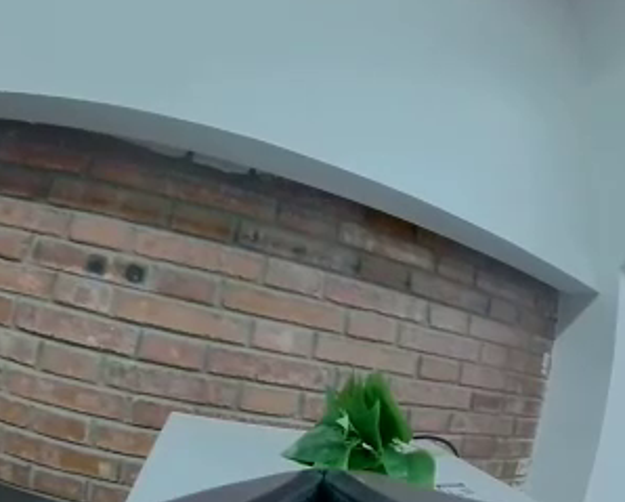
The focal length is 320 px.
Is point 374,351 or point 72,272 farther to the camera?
point 374,351

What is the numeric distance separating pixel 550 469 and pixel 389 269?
2.353 feet

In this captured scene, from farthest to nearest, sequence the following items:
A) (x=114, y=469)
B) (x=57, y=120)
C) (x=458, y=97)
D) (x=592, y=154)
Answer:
(x=592, y=154) > (x=458, y=97) > (x=57, y=120) > (x=114, y=469)

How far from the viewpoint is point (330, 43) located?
21.92 inches

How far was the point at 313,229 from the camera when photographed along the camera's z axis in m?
0.617

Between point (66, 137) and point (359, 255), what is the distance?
24.24 inches

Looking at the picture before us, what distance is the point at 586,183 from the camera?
73.2 centimetres

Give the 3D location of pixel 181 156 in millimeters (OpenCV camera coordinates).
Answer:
(-241, -181, 576)

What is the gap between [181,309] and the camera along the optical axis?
20.39 inches

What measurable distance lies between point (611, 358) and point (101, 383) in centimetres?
112.1

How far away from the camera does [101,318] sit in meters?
0.478

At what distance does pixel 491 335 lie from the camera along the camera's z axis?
0.692 meters

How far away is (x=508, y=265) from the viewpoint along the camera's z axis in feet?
2.471

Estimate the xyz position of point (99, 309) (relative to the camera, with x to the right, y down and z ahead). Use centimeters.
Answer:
(-36.5, 8.7, 47.9)

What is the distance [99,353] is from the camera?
462 millimetres

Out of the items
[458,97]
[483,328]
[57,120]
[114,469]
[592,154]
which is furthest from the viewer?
[592,154]

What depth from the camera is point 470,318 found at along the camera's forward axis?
683 millimetres

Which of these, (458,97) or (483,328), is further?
(483,328)

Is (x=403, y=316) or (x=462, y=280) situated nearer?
(x=403, y=316)

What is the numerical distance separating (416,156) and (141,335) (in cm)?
56.8

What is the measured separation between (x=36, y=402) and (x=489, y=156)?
0.980 m

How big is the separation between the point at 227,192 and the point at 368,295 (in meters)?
0.333

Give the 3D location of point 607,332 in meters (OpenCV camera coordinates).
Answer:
(0.758, 0.172, 0.612)
